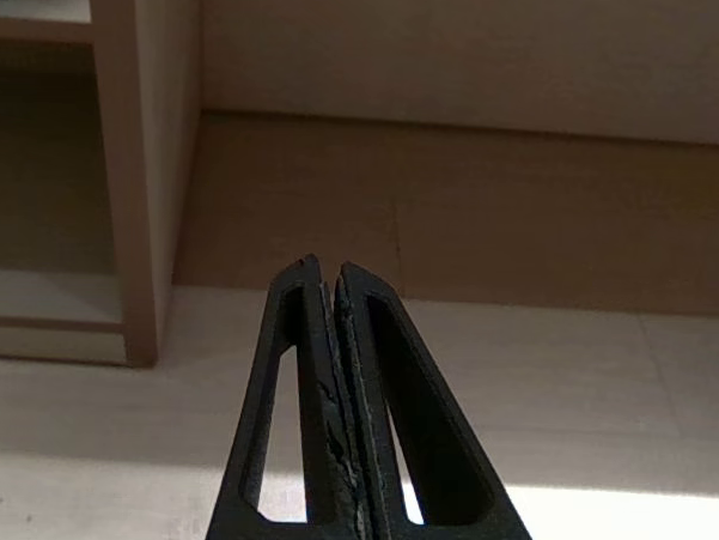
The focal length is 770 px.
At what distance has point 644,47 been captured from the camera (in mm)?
1230

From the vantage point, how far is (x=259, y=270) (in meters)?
1.015

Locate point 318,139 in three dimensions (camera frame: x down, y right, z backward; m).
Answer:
(-0.205, -0.067, -1.235)

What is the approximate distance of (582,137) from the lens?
1324mm

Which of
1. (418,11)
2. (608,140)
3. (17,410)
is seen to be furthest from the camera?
(608,140)

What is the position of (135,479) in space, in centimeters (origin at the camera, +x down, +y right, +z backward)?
(22.2, -23.8, -79.1)

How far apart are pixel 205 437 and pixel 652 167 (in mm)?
854

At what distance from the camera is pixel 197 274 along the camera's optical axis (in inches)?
39.67

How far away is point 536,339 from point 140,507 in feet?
1.746

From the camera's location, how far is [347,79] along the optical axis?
1232mm

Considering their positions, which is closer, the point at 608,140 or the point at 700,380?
the point at 700,380

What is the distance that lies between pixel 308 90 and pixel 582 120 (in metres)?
0.447

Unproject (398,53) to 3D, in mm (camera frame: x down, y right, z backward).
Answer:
(-329, 56, -1210)

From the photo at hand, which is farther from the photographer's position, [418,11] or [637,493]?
[418,11]

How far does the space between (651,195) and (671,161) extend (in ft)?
0.360

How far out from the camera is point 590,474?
2.890 feet

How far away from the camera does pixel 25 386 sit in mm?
849

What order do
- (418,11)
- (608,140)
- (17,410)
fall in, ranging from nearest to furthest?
(17,410), (418,11), (608,140)

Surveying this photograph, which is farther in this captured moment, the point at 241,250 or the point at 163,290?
the point at 241,250

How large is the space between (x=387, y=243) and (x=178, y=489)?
0.462m

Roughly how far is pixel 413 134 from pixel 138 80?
0.699m

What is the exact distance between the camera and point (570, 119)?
1306 millimetres

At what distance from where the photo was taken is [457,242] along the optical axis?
111.5 cm
